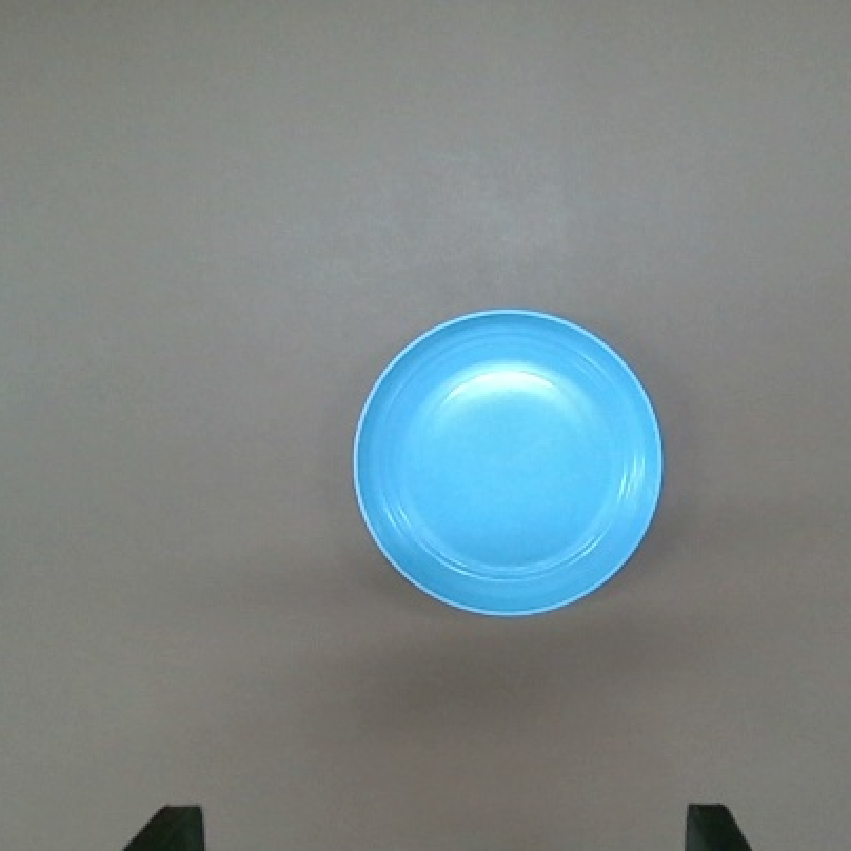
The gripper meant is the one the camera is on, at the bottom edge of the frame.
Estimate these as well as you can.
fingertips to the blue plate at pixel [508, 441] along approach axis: 38.2 cm
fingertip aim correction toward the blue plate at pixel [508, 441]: 1.6 cm to the right, 7.7 cm up
